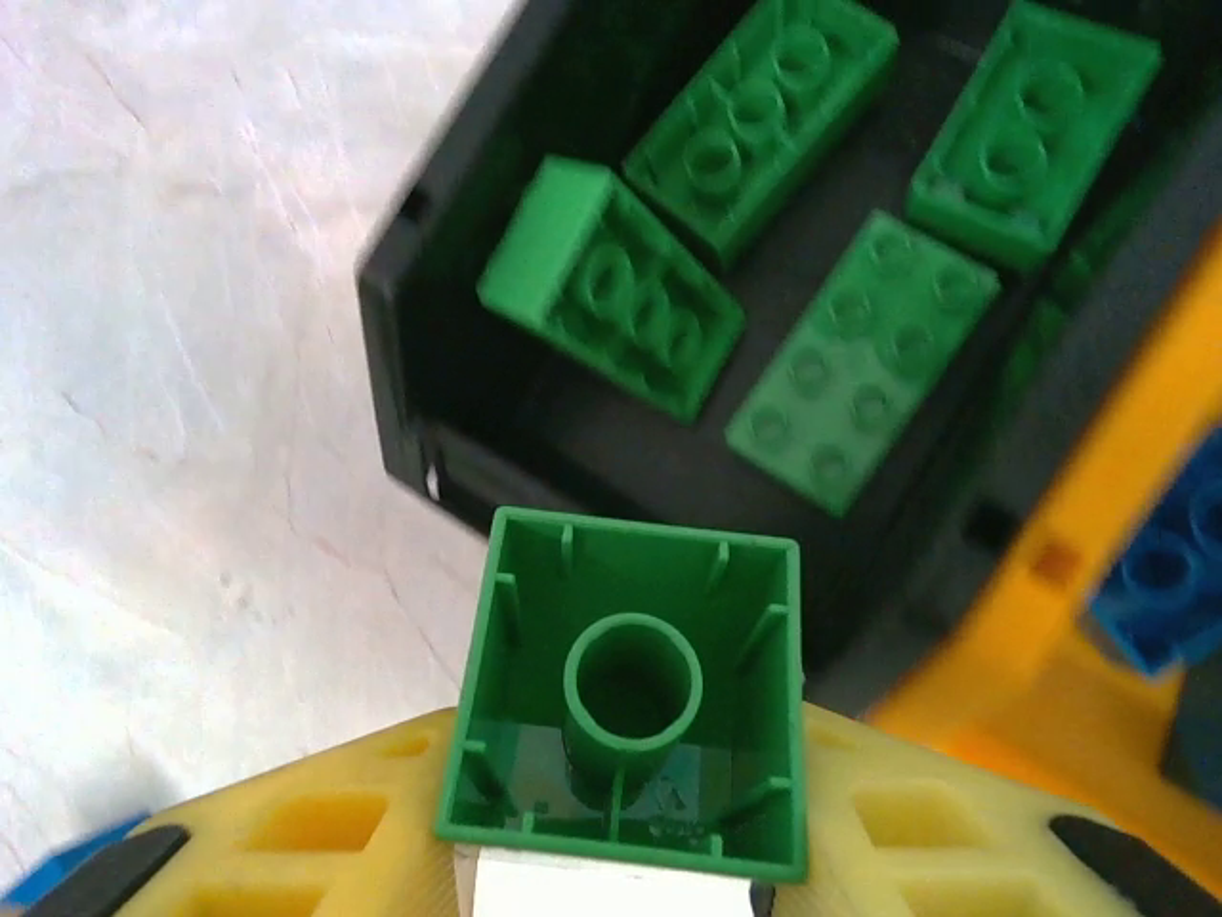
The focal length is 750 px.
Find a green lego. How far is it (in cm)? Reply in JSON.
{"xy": [631, 721], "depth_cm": 9.9}
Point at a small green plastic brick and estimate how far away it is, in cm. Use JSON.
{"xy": [902, 300], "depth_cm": 16.8}
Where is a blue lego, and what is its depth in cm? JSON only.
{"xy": [1156, 606], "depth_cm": 14.8}
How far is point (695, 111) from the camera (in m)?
0.183
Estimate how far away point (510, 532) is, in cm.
8.7
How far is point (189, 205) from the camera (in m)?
0.250
